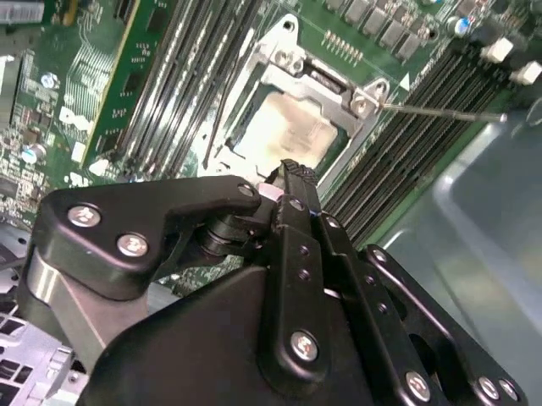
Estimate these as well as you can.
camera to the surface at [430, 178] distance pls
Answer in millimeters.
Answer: 198 mm
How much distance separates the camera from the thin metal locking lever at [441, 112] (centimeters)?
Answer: 18 cm
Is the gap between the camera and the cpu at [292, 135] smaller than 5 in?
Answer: no
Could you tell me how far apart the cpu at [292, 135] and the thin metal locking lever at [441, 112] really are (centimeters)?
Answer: 8 cm
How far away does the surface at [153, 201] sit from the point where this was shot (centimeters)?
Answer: 8 cm
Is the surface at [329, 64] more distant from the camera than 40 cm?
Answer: no
